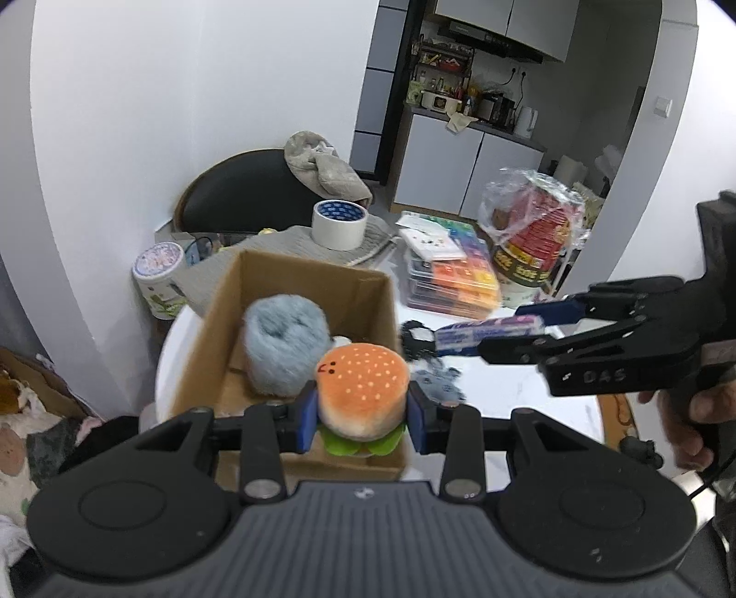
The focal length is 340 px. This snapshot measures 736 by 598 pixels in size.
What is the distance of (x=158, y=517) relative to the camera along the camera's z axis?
0.148 ft

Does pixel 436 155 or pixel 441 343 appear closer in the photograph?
pixel 441 343

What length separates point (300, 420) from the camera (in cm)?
10.4

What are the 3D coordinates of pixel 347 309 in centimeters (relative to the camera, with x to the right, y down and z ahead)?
(-1.6, 0.1, 36.1)

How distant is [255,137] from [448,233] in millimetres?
672

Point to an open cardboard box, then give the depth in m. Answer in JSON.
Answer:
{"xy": [350, 280], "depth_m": 0.341}

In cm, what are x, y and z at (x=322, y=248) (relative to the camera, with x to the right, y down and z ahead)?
(-6.2, -9.2, 51.7)

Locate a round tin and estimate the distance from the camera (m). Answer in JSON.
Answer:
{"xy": [158, 280], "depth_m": 0.637}

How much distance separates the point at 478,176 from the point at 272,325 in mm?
2217

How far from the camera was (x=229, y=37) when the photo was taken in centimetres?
65.2

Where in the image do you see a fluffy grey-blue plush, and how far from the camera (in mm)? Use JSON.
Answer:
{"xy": [282, 349], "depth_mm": 280}

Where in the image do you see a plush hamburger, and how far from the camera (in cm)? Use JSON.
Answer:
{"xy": [362, 391], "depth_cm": 13.6}

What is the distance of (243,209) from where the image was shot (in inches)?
33.64

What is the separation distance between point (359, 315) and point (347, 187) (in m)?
0.562

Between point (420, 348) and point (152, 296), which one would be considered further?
point (152, 296)

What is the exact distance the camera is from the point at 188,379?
0.684ft

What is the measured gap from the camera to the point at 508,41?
5.260ft

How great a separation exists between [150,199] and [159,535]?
2.778ft

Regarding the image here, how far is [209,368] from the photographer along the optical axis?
25.6 cm

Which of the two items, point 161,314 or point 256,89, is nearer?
point 161,314

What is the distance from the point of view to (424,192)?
87.85 inches
